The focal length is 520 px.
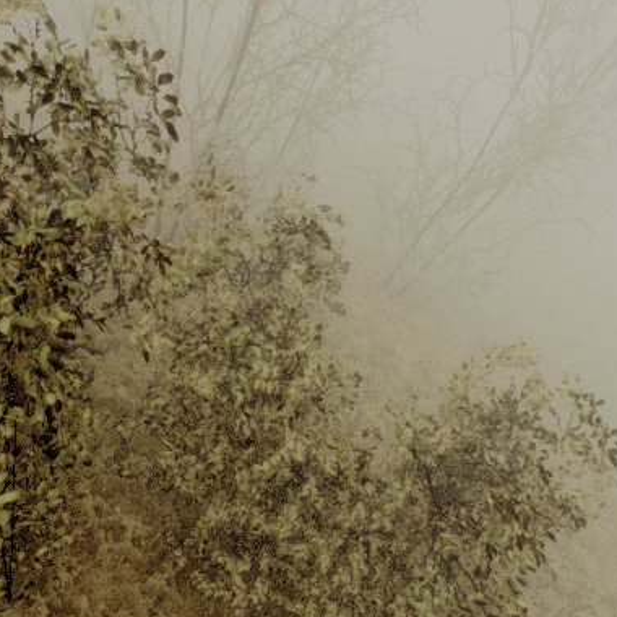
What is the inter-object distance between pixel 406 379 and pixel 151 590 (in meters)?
8.73

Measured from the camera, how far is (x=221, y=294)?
602cm

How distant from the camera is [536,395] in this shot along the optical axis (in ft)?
19.6

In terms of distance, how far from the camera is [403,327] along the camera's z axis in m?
15.5

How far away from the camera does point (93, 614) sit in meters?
6.26

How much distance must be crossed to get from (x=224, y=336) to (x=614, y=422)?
48.7ft

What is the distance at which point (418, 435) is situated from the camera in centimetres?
669

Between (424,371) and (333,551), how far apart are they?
944cm

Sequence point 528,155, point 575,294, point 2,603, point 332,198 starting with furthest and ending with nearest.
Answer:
point 575,294
point 332,198
point 528,155
point 2,603

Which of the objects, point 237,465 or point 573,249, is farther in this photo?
point 573,249

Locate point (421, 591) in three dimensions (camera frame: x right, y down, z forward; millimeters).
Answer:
(1177, 3111, 6087)

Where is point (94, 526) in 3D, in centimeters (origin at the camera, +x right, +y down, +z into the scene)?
(-303, 308, 701)

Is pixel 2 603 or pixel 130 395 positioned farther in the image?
pixel 130 395

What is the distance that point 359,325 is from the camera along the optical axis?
14.1m

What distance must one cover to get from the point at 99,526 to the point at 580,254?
1225 inches

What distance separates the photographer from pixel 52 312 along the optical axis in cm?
340

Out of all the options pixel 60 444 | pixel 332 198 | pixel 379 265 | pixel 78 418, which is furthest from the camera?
pixel 332 198

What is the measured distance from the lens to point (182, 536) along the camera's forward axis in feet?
24.9

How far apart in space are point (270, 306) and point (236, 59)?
6.47 metres

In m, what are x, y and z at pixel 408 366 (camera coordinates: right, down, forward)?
(2.41, 1.45, 13.89)

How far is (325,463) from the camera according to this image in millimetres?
5782

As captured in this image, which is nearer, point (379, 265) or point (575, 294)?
point (379, 265)
